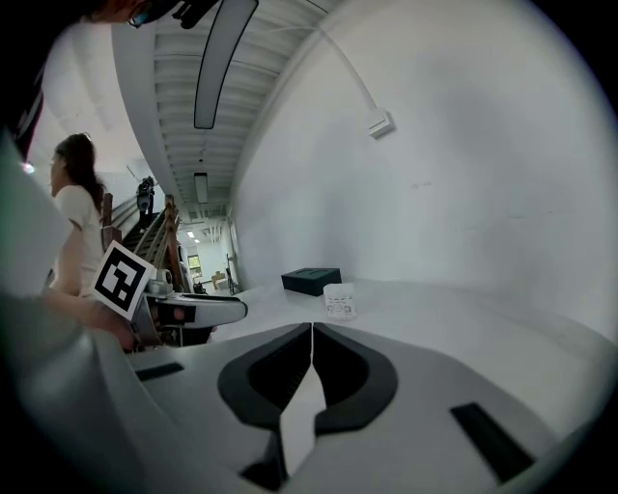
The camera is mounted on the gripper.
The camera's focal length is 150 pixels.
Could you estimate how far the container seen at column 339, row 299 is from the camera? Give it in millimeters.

336 millimeters

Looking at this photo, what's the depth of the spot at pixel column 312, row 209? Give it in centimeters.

80.8 centimeters

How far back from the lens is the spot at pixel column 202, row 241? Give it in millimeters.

3370 millimeters

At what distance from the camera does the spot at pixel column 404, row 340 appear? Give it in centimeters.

21.8 centimeters

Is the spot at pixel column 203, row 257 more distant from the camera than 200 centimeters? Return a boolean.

True

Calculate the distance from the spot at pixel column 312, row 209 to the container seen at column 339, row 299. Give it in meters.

0.587 meters

